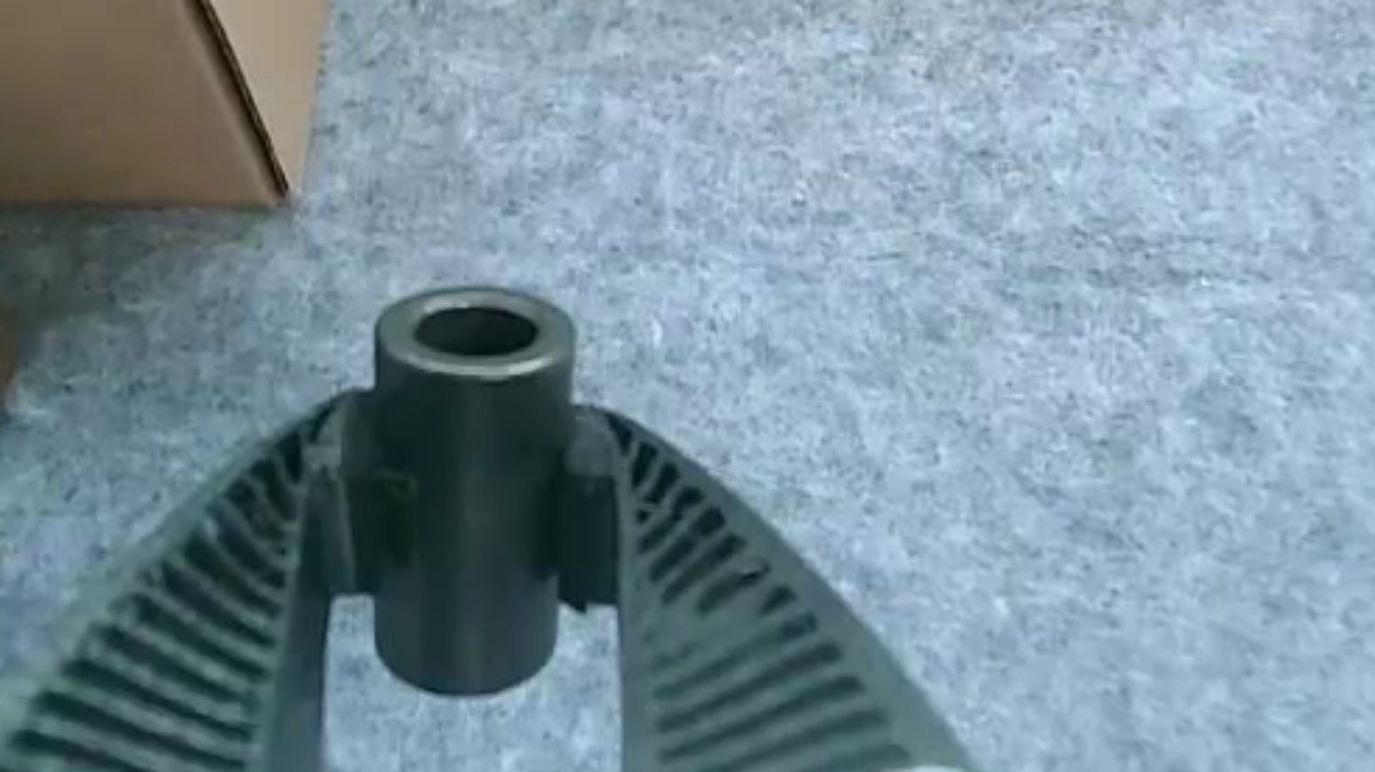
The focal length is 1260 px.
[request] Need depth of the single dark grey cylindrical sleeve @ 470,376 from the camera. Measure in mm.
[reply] Somewhere near 114 mm.
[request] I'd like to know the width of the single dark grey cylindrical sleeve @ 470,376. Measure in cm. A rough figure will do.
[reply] Something like 2 cm.
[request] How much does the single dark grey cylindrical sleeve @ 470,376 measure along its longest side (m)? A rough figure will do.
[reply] I'd put the single dark grey cylindrical sleeve @ 470,376 at 0.04 m.
